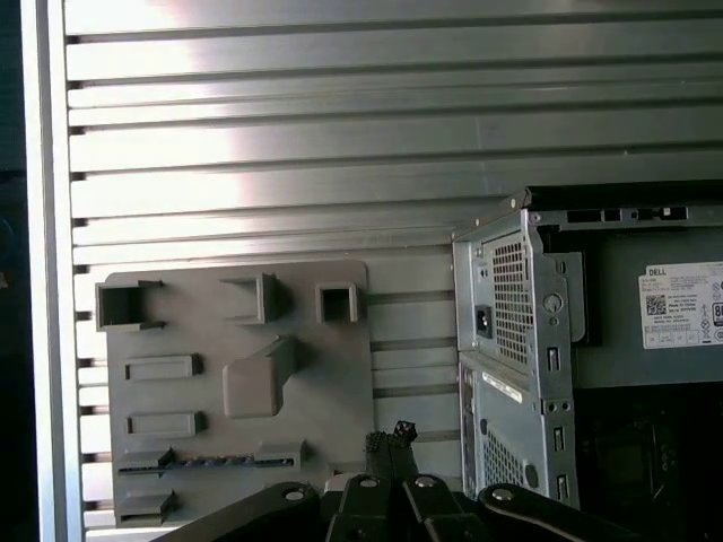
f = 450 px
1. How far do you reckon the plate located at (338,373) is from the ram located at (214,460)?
121 millimeters
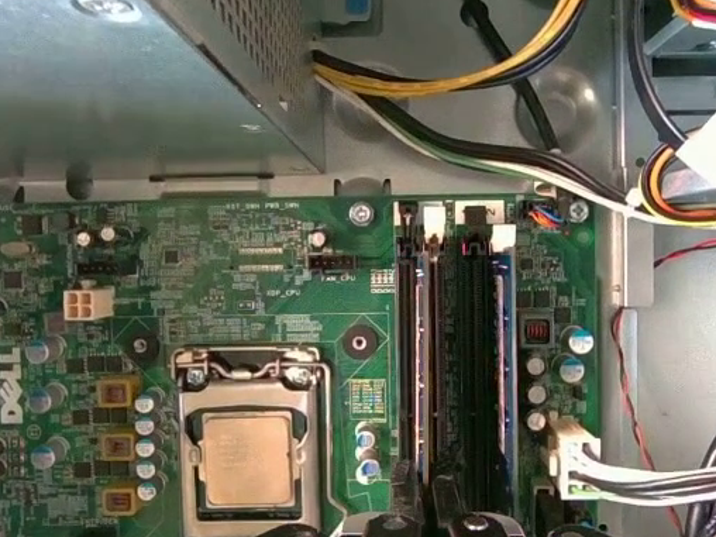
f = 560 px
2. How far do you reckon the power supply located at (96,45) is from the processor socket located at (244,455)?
148 millimeters
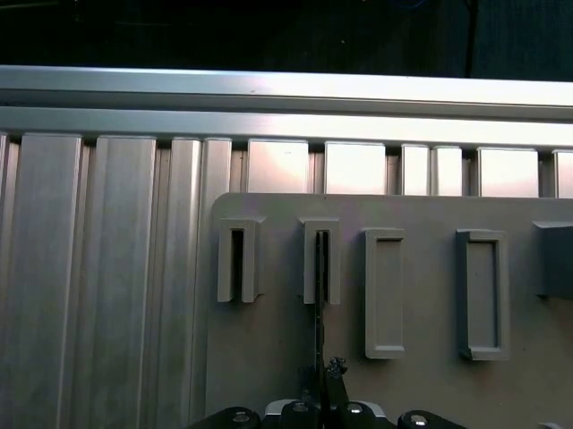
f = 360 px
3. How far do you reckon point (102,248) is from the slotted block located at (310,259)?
104 millimeters
